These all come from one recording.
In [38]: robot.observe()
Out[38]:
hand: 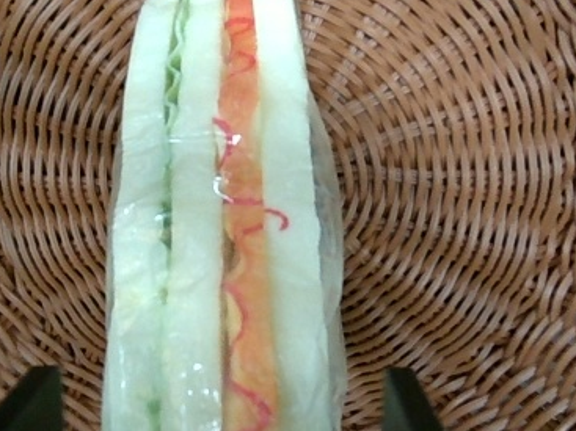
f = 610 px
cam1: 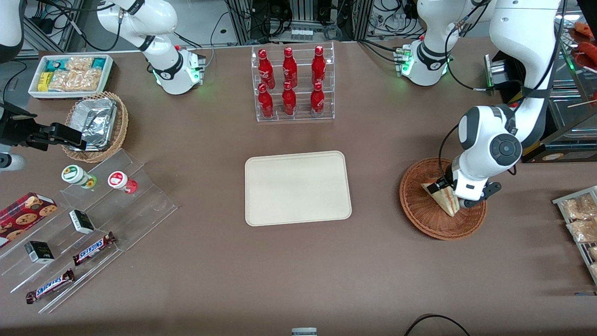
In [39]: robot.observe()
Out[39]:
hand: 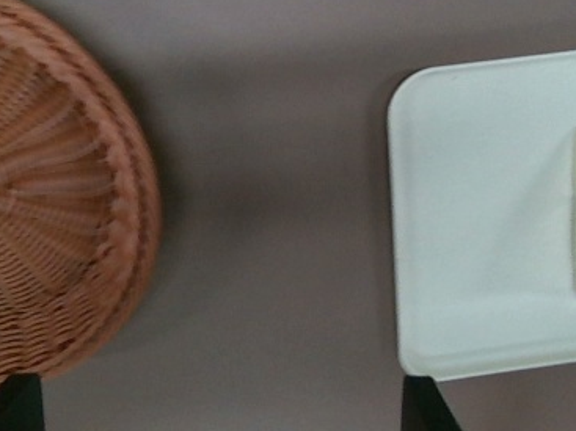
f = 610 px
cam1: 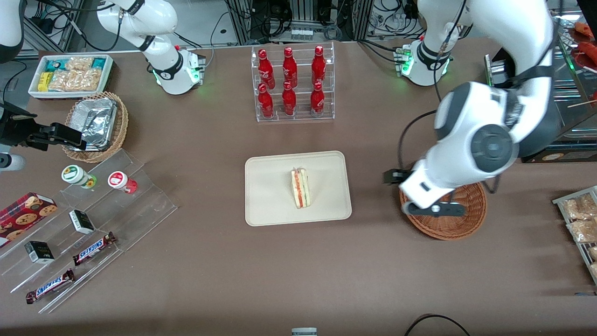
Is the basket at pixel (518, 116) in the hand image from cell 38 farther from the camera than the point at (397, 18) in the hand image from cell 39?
no
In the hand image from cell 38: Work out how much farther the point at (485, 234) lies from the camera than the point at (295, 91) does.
0.060 m
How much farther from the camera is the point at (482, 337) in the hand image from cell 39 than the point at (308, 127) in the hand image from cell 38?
0.370 m
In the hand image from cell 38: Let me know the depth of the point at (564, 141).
0.211 m
